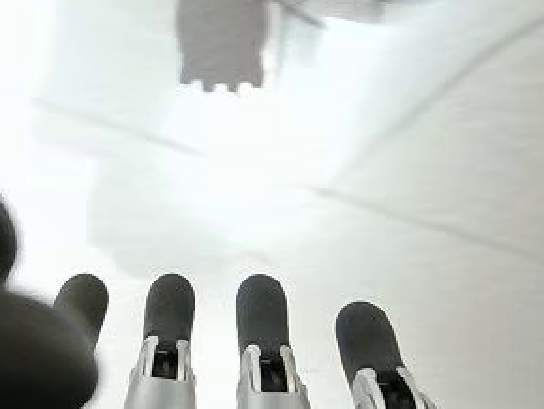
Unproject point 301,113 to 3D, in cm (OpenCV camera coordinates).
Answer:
(2.5, -8.6, 57.1)

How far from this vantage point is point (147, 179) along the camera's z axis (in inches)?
22.69

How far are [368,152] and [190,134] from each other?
17.3 cm

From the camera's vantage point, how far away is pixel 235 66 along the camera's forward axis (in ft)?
1.85

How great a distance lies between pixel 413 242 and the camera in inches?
23.28

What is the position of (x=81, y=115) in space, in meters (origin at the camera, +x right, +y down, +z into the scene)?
(-0.194, -0.093, 0.564)

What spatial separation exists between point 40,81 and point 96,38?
7.2 cm

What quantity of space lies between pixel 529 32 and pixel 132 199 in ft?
1.27

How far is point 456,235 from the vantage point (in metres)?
0.59

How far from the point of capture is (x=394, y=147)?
0.58m

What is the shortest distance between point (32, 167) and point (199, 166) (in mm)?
178

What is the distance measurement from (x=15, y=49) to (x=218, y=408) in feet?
1.46

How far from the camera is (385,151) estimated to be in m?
0.58

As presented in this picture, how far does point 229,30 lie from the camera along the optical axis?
0.56 m

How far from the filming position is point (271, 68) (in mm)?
565

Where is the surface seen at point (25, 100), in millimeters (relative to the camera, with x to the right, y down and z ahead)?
(-253, -110, 558)

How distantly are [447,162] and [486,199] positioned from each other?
52 mm

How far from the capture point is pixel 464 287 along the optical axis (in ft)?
1.96
